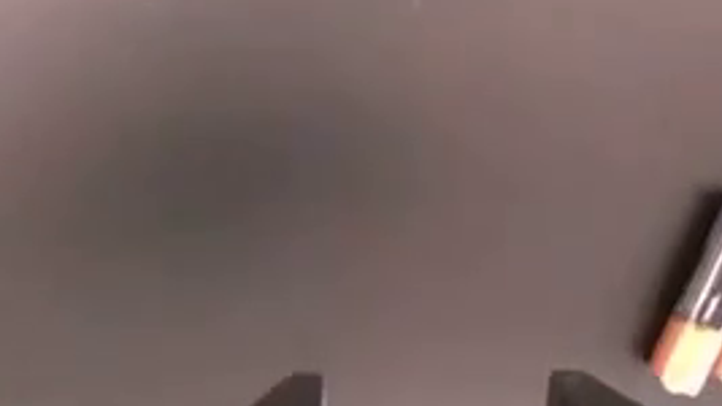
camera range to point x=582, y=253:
23.3 cm
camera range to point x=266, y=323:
21.3 cm
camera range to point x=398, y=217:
21.7 cm
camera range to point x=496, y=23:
21.4 cm
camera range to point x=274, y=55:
20.0 cm
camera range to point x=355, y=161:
21.2 cm
